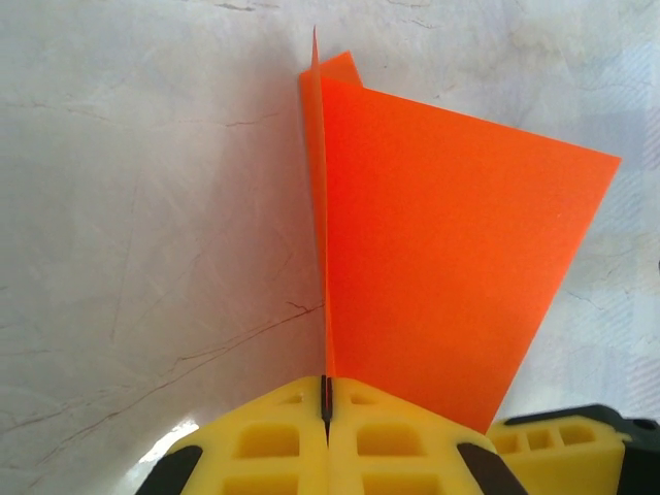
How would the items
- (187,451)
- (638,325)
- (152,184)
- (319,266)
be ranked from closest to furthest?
(187,451) → (152,184) → (319,266) → (638,325)

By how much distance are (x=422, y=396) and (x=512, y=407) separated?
97 millimetres

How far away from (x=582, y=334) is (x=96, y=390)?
278mm

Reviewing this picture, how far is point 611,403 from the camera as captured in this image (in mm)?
308

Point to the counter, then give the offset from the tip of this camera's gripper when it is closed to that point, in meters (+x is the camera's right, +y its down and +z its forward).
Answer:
(155, 206), offset (-0.038, -0.044, -0.005)

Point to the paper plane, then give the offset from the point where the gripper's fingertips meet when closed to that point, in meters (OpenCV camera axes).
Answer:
(443,258), offset (0.036, -0.032, 0.032)

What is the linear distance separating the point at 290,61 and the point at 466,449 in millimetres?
98

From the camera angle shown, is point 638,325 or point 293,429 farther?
point 638,325

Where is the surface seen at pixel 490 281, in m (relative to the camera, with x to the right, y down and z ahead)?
(0.054, 0.010, 0.131)

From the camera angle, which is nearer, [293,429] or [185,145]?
[293,429]

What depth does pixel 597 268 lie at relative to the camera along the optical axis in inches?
10.53

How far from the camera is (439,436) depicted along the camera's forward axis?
65 millimetres

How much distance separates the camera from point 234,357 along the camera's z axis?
0.103 m

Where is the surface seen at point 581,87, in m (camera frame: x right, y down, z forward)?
(0.148, -0.093, 0.230)

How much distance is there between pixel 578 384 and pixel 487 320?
179 mm

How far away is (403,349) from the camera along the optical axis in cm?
12.9

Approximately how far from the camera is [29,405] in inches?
3.00

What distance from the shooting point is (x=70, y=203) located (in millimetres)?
78

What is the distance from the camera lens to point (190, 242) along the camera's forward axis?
0.094 m
